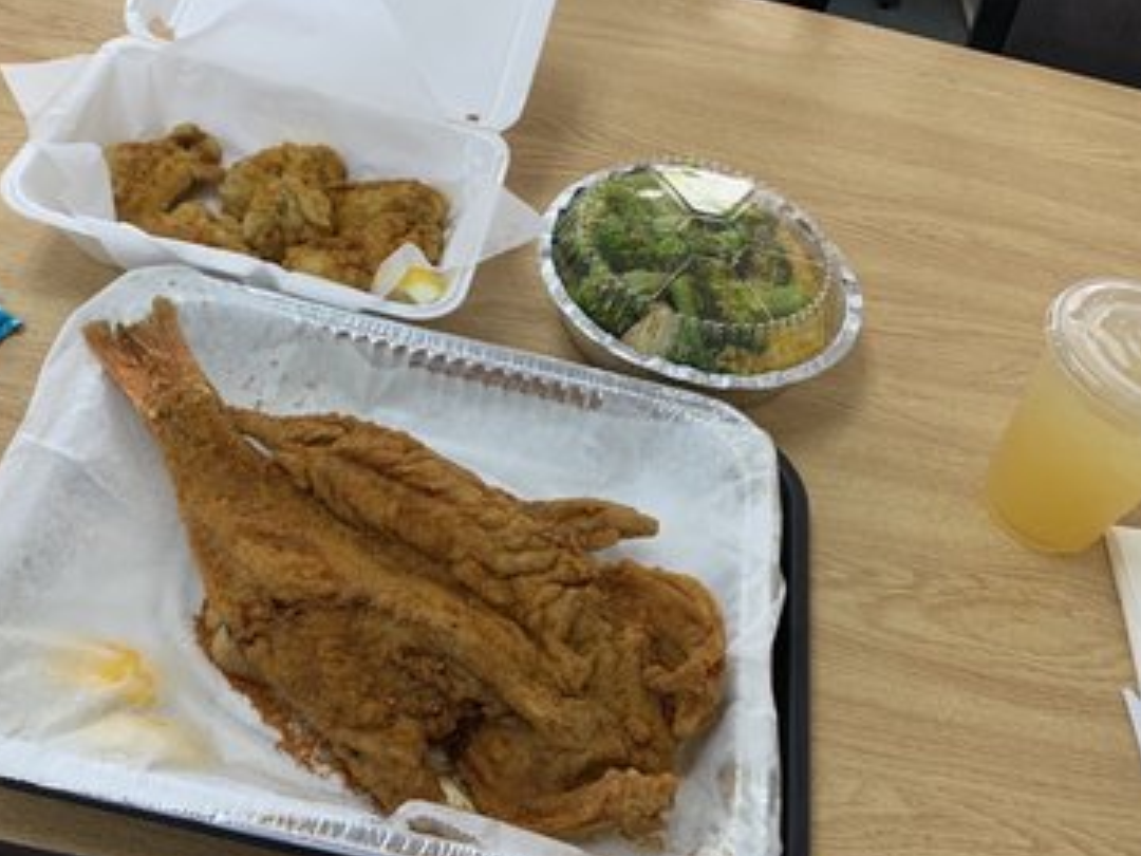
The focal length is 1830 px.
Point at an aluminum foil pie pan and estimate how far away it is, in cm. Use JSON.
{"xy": [698, 277], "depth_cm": 89.6}
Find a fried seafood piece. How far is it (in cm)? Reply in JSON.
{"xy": [416, 622], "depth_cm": 77.4}
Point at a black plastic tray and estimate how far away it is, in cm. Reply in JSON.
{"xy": [787, 759], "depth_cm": 76.8}
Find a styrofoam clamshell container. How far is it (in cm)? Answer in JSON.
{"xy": [312, 80], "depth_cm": 95.5}
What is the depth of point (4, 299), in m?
0.866
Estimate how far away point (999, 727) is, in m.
0.808
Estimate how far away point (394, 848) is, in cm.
69.1
